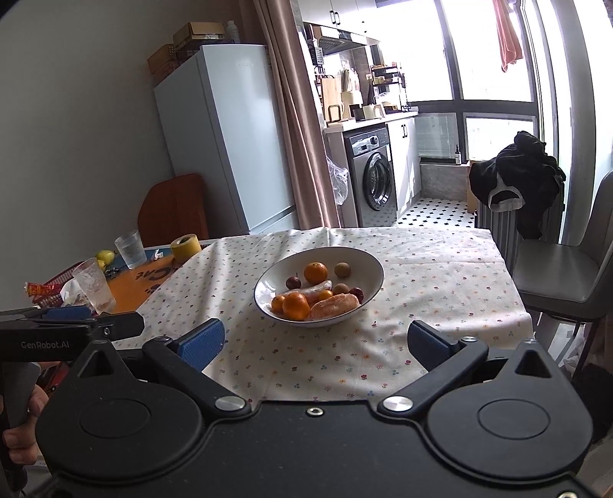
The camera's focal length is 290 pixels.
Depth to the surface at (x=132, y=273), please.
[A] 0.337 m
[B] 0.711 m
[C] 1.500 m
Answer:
B
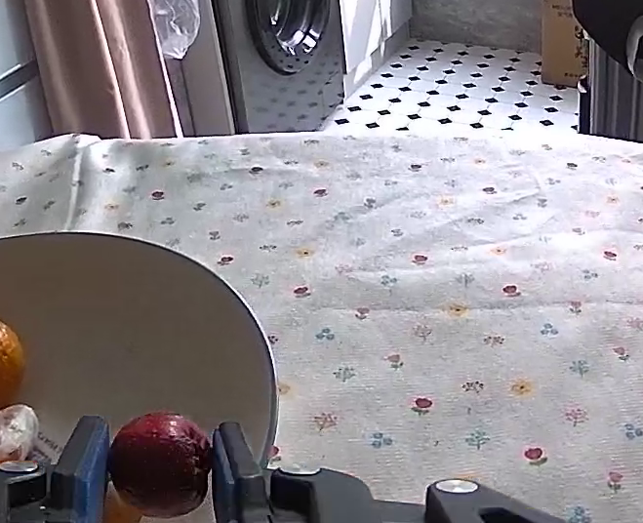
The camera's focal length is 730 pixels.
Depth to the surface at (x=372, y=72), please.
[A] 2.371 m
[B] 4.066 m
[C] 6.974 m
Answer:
A
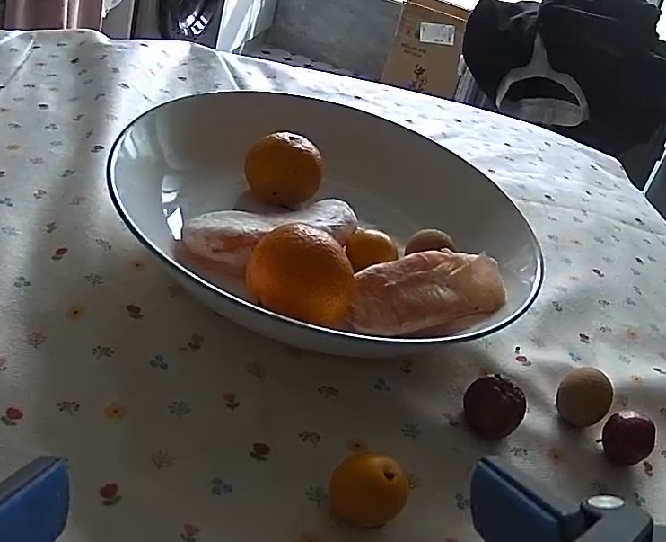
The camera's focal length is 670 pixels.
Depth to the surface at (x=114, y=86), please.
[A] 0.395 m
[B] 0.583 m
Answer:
A
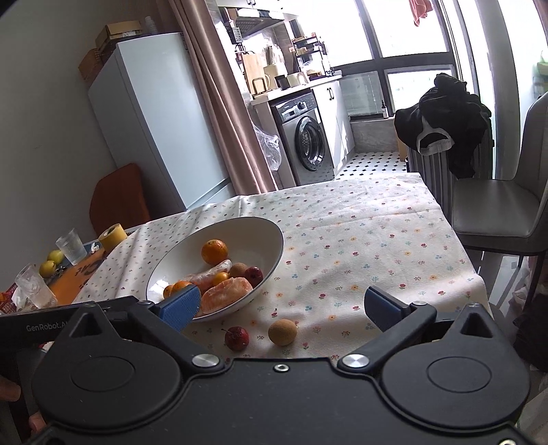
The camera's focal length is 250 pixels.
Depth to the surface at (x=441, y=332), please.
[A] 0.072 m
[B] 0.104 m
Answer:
A
